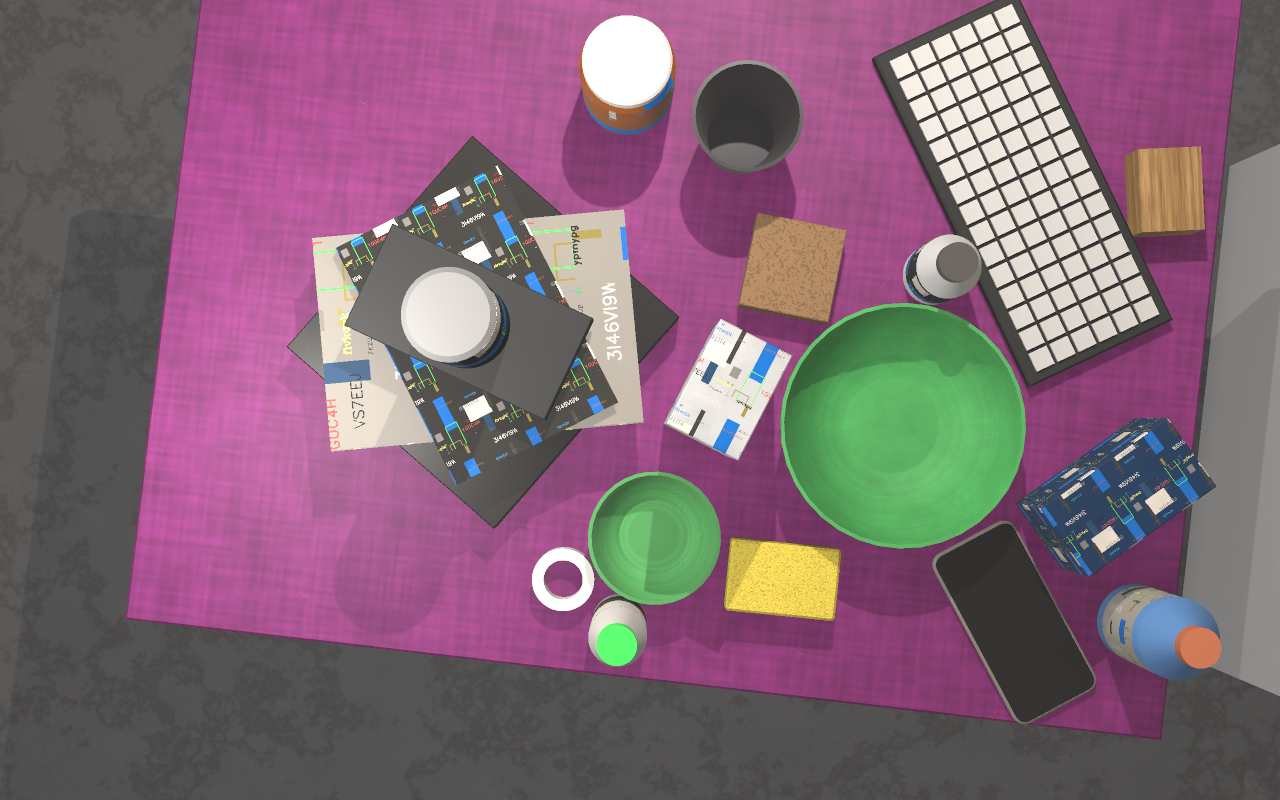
open gripper how much for the phone @ (1014, 622) in cm? A rough figure will do. Answer in JSON. Answer: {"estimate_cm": 8}
gripper aperture needed for the jar @ (627, 74) in cm? A rough figure will do. Answer in JSON. Answer: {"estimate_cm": 7}
Can I get the width of the bottle @ (942, 270) in cm? A rough figure will do. Answer in JSON. Answer: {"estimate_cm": 5}
What length does the phone @ (1014, 622) have in cm? A rough figure will do. Answer in JSON. Answer: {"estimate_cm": 16}
